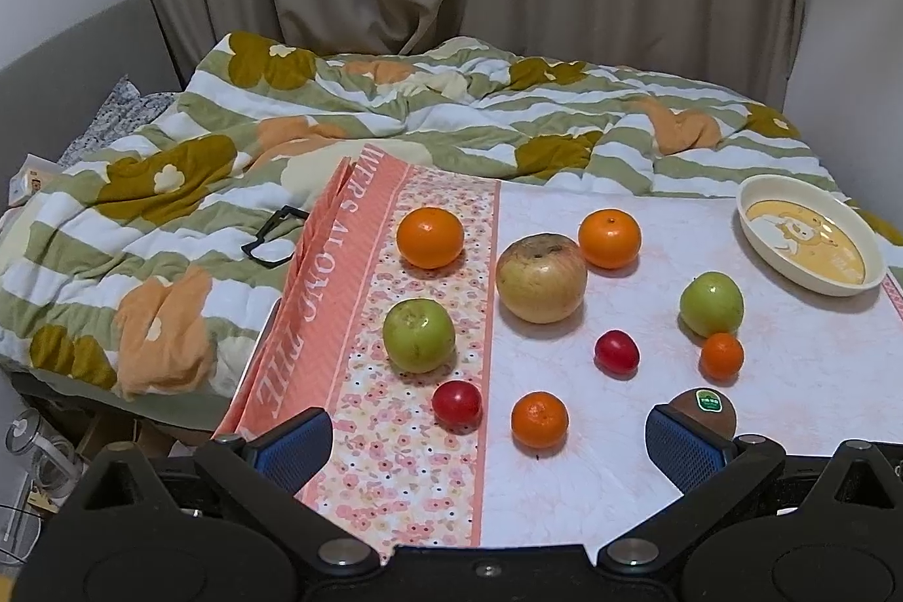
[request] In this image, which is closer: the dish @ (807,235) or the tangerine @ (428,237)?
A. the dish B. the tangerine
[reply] B
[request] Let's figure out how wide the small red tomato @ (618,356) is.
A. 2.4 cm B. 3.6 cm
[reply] B
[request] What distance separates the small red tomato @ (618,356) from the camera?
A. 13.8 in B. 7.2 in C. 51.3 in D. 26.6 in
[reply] A
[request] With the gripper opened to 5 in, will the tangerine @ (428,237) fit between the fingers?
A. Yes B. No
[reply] A
